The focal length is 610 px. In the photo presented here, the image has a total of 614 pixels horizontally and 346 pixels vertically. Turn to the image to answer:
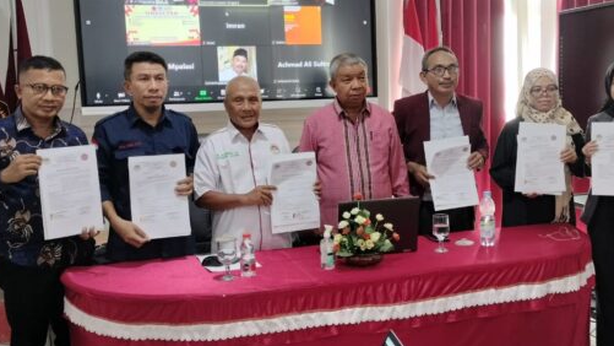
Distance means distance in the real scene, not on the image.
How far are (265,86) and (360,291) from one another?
80.9 inches

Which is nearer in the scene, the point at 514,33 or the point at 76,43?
the point at 76,43

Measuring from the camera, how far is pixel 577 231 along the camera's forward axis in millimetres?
2821

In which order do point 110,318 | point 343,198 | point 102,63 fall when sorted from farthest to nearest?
point 102,63 → point 343,198 → point 110,318

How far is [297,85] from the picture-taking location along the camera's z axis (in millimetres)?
4038

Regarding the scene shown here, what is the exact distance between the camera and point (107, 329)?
7.29 ft

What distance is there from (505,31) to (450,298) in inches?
119

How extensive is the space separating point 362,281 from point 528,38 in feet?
10.8

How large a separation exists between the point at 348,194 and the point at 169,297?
1.00 m

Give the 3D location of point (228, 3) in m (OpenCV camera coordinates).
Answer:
(-0.49, -1.07, 3.88)

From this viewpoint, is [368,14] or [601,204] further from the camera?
[368,14]

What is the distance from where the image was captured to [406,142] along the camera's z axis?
3170 mm

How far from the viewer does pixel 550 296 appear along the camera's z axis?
245cm

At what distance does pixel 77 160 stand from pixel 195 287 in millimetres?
660

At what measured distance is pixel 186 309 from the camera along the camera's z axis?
2158 millimetres

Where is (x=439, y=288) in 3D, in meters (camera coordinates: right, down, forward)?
(0.51, 0.44, 2.32)

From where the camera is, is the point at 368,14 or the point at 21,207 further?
the point at 368,14

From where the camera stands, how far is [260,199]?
102 inches

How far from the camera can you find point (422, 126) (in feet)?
10.2

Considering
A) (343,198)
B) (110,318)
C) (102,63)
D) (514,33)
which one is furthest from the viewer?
(514,33)

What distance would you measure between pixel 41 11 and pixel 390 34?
2316 mm

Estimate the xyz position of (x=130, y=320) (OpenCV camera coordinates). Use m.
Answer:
(-0.61, 0.51, 2.19)

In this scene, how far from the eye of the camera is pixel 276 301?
86.6 inches
